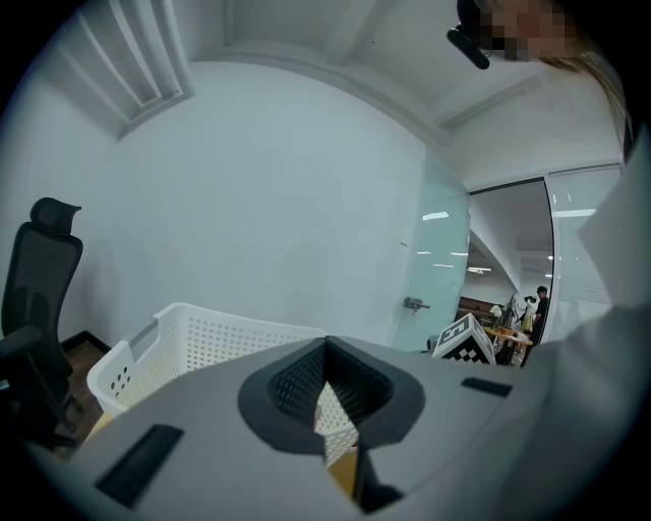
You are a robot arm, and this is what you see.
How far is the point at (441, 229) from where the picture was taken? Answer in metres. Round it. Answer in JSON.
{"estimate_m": 1.21}
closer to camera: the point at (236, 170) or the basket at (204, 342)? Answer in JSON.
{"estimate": "basket at (204, 342)"}
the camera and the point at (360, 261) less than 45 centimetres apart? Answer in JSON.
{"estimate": false}
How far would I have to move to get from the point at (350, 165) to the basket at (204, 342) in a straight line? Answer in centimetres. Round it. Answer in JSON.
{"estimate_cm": 114}
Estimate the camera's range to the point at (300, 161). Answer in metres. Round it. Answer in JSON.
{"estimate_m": 0.82}
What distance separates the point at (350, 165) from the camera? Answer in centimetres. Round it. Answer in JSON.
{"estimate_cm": 93}
